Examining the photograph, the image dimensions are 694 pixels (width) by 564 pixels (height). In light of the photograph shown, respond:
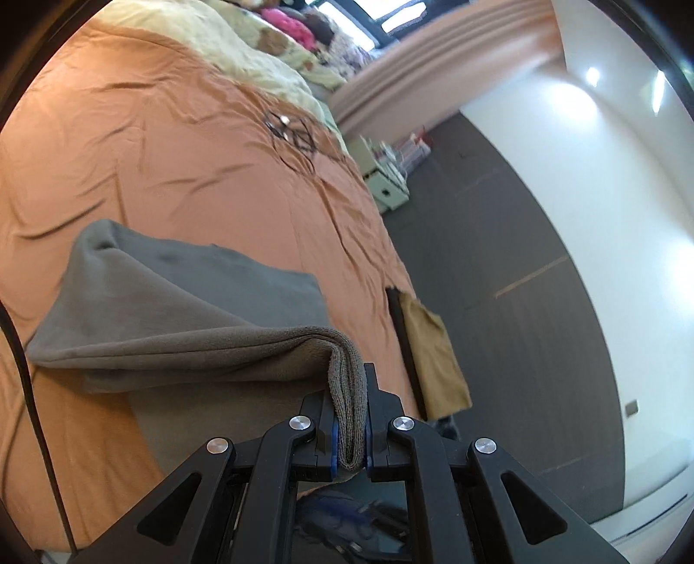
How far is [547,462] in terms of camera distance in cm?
99.6

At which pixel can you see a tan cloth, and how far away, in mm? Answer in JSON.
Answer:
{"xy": [433, 360], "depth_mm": 655}

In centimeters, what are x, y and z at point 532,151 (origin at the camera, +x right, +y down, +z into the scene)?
(116.2, -93.6, 117.5)

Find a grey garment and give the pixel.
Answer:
(182, 313)

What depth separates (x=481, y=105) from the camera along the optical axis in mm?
1355

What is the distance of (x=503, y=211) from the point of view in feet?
4.34

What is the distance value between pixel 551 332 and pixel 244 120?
5.331ft

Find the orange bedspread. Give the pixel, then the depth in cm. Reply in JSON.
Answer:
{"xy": [152, 143], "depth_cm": 31.7}

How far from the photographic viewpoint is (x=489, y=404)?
4.295 feet

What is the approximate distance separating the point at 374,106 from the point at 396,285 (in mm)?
1298

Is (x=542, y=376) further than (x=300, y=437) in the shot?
Yes

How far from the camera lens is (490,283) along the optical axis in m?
1.37

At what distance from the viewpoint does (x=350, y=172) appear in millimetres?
923

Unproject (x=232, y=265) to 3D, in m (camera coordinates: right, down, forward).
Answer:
(-0.161, -0.048, 0.343)

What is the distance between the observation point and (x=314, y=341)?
101 mm

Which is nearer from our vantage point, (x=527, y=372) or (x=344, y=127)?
(x=527, y=372)

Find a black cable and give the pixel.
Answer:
[295, 134]

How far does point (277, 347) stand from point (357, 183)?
964 mm

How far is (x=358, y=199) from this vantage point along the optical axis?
2.793ft

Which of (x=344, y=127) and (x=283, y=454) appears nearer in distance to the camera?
(x=283, y=454)

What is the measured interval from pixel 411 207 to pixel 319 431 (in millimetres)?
1839
